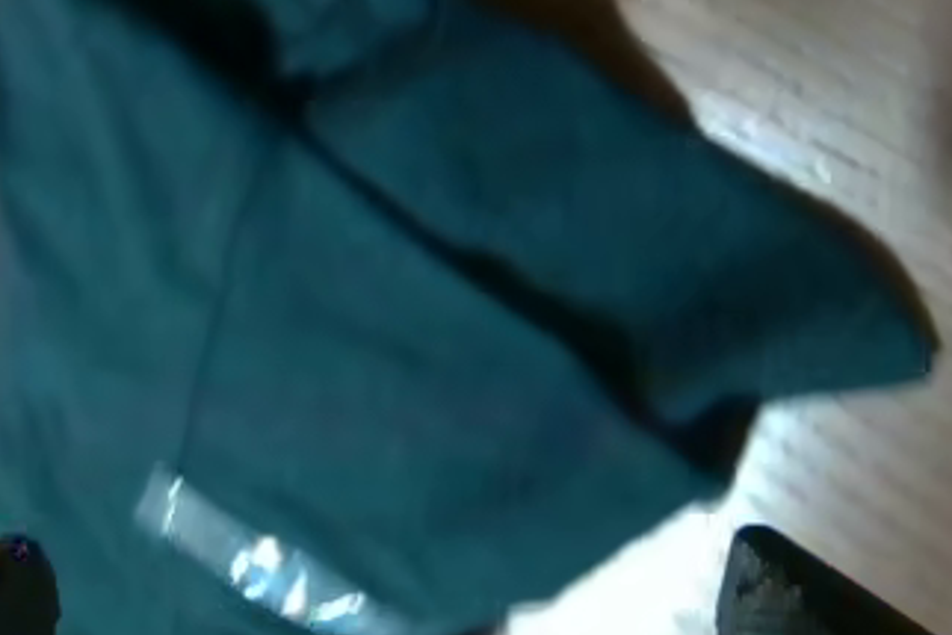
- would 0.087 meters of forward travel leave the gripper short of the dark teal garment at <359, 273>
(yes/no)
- no
